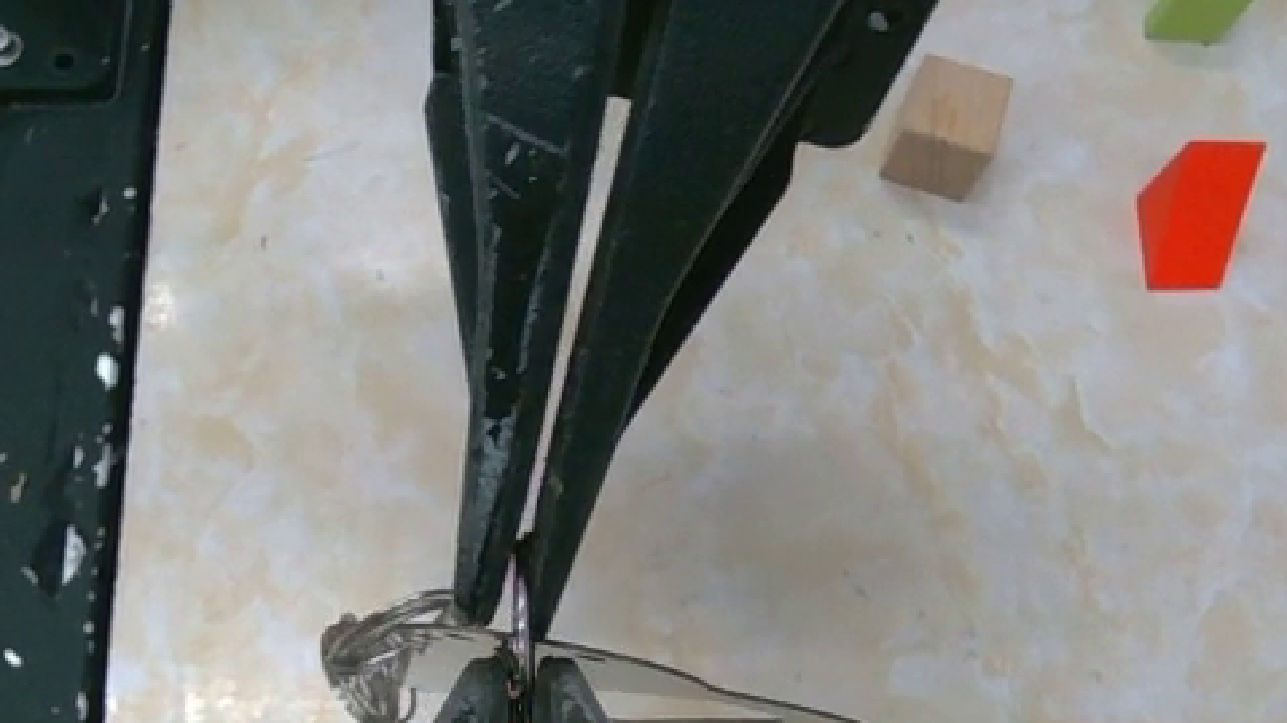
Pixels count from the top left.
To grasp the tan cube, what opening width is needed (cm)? 3.2
